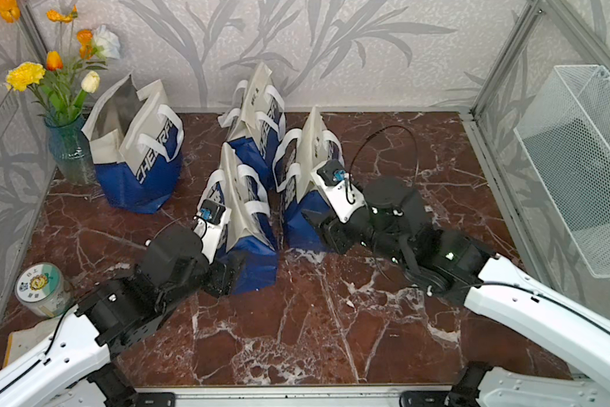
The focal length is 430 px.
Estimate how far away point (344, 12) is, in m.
1.046
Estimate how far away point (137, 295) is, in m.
0.566
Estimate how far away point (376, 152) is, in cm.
113.9
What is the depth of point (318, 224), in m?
0.648
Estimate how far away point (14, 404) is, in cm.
44.4
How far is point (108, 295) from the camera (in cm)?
54.4
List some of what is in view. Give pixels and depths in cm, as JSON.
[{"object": "blue glass vase", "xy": [70, 146], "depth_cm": 98.9}, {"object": "round tape roll", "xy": [42, 288], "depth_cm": 81.5}, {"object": "artificial flower bouquet", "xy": [60, 86], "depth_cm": 93.2}]
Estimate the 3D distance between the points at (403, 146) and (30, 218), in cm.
98.3
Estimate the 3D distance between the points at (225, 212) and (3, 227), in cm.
60.5
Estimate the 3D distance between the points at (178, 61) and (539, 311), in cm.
94.9
